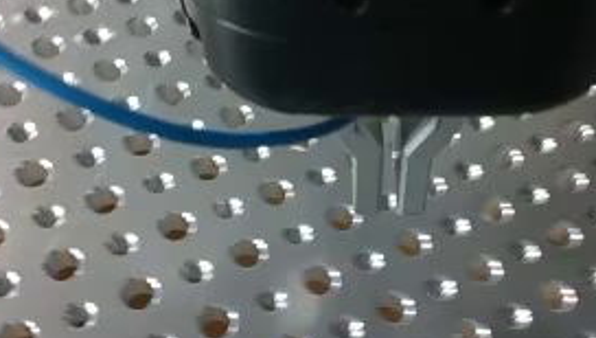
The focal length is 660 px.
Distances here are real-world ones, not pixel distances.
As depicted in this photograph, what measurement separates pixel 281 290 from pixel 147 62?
85 millimetres

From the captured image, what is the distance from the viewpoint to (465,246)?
18.1 centimetres

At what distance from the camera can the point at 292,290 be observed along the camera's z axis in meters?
0.17

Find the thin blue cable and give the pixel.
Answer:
(88,97)

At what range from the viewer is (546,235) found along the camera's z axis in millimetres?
185

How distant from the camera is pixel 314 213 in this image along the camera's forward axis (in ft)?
0.60

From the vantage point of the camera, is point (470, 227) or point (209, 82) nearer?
point (470, 227)

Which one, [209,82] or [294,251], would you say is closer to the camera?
[294,251]

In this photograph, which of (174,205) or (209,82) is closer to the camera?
(174,205)

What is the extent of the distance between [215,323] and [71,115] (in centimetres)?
7.4

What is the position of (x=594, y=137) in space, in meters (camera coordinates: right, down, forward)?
(0.094, -0.010, 0.207)

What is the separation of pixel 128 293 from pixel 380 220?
68mm

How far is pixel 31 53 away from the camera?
0.20 m

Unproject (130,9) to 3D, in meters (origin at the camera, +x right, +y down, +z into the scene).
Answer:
(-0.054, -0.051, 0.216)

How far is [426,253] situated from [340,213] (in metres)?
0.03

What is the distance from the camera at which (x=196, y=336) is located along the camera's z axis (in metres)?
0.16

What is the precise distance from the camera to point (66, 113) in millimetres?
193

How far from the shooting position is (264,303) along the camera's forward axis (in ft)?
0.55

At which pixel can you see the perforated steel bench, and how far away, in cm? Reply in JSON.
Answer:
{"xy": [198, 317], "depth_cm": 16.4}
